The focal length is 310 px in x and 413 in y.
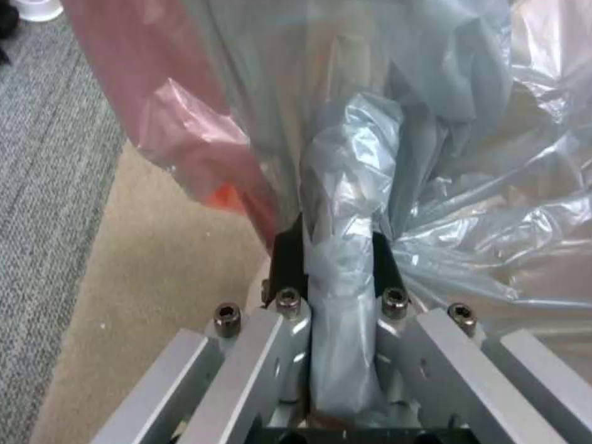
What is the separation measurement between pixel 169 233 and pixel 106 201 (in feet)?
0.29

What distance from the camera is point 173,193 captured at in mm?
424

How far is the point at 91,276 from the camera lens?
1.198ft

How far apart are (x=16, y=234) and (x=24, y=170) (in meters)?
0.07

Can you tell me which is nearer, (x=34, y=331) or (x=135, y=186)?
(x=34, y=331)

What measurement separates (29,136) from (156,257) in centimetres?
22.2

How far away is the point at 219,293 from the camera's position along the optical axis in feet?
1.25

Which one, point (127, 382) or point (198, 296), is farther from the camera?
point (198, 296)

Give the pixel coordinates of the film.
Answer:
(346,259)

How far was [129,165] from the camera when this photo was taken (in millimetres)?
427

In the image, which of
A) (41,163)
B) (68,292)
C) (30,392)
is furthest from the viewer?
(41,163)

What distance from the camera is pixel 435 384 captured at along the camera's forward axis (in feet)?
0.26

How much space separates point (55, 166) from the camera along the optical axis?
0.41m

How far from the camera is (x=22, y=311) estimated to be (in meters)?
0.34

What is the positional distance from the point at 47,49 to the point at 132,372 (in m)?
0.41

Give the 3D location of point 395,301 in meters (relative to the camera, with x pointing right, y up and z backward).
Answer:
(0.032, -0.019, -0.098)

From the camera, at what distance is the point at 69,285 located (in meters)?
0.36

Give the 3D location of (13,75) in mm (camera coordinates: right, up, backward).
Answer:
(-409, 159, -443)
